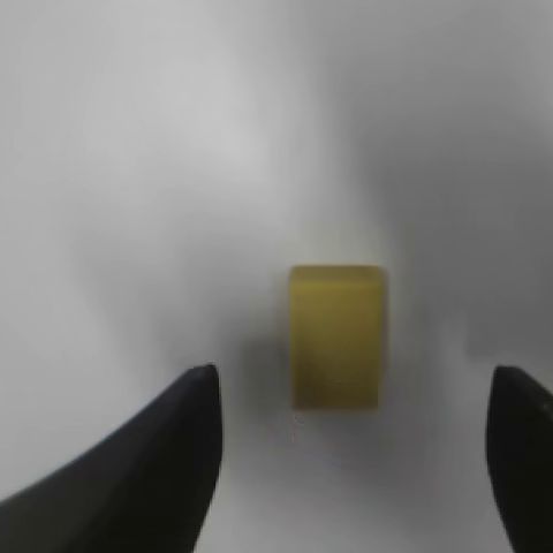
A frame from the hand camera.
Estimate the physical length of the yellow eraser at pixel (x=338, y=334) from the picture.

I'd say 3.4 cm.

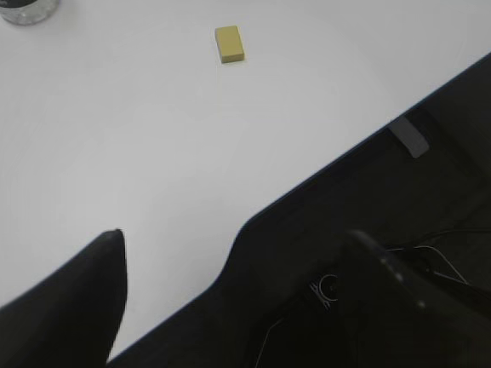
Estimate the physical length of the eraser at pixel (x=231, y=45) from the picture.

I'd say 3.4 cm.

